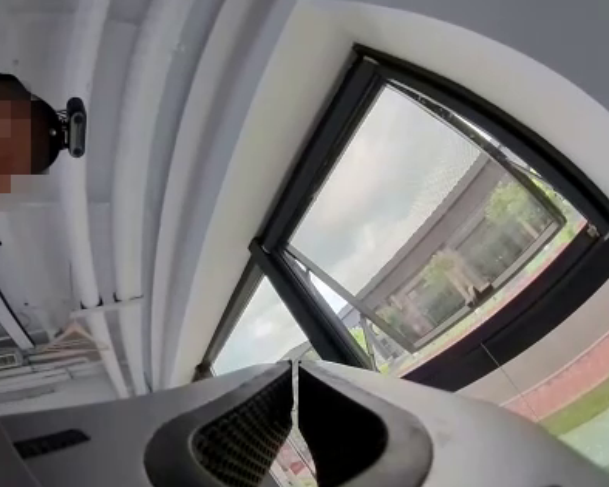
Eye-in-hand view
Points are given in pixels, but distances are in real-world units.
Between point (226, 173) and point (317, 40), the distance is 0.494 m.
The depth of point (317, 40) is 0.558 m.
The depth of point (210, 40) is 0.570 m.
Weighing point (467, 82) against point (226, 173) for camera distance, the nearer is point (467, 82).
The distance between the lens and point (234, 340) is 1.628 m.
